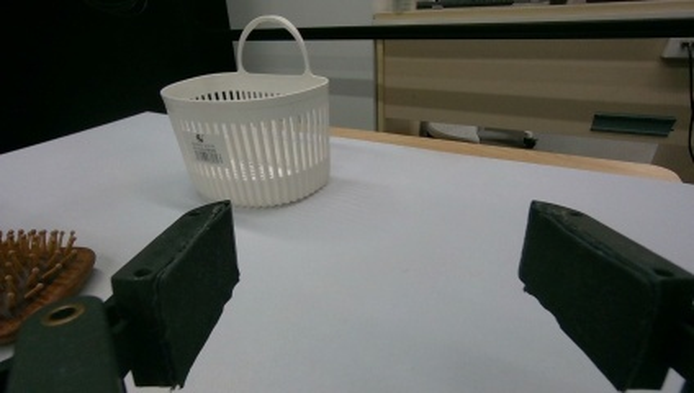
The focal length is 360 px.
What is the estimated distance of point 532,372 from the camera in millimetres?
171

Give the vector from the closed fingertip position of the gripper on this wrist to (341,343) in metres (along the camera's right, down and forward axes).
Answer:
(-0.011, 0.073, 0.080)

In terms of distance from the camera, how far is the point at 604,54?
111.5cm

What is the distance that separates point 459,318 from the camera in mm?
203

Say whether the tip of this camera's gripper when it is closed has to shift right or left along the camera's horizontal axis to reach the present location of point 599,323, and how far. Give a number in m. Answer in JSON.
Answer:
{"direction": "right", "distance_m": 0.044}

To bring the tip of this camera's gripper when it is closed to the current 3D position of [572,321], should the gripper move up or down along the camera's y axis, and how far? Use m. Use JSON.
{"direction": "down", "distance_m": 0.022}

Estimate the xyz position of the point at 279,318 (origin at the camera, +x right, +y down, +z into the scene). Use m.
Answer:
(-0.040, 0.072, 0.210)

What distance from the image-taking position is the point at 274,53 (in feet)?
5.364

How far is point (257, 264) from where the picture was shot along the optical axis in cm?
25.6

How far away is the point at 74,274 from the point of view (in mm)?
233

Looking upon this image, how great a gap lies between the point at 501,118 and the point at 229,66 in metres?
1.143

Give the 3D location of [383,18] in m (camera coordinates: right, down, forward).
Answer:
(0.143, -0.672, 1.341)

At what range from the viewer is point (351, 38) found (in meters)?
1.144

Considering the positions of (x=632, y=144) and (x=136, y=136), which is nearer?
(x=136, y=136)

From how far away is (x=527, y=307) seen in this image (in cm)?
20.7

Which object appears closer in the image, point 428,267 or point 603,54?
point 428,267

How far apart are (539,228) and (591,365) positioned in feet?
0.431

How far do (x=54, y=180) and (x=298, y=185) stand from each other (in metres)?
0.308

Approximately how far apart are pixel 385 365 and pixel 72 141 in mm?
592

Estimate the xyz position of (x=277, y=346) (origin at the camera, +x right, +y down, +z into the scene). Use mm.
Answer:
(-37, 82, 193)

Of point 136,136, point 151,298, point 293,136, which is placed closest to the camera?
point 151,298

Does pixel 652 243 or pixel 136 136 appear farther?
pixel 136 136

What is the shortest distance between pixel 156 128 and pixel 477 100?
115.6cm

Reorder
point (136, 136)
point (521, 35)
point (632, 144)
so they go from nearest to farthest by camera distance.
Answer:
point (136, 136) → point (521, 35) → point (632, 144)

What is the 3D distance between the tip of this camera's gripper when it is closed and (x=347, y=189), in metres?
0.240

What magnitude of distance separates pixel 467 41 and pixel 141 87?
1.297 meters

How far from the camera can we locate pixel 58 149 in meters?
0.507
